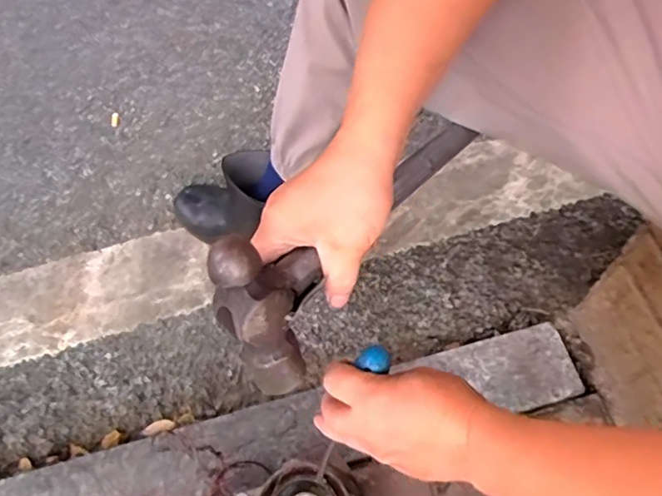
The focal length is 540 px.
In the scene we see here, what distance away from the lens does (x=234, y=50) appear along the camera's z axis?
107.2 centimetres

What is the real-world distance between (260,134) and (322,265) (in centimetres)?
64.7

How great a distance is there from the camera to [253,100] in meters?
1.00

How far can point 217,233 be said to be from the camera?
80.8cm

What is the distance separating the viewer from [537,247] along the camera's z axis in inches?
31.46

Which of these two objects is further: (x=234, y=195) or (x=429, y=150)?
(x=234, y=195)

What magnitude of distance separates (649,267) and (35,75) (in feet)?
3.63

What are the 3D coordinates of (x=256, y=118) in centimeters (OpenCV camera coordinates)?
(-13.4, -23.5, 97.5)

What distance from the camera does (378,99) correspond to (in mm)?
338

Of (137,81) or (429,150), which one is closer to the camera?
(429,150)

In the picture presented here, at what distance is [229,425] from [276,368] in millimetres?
390

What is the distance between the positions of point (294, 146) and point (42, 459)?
0.54m

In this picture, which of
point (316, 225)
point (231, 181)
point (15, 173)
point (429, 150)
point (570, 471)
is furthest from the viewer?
point (15, 173)

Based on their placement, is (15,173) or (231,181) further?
(15,173)

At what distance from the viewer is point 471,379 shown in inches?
27.88

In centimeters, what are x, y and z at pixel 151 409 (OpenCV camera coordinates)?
(-24.6, 22.2, 73.8)

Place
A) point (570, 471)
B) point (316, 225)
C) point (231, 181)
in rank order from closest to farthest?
point (570, 471) < point (316, 225) < point (231, 181)

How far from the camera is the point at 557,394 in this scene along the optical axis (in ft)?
2.26

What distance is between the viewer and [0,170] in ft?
3.12

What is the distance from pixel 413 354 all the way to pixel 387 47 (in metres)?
0.51

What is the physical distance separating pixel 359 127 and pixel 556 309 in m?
0.54

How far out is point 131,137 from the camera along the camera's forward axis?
0.98 meters

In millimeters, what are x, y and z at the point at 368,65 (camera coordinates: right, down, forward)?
(24, -117, 343)
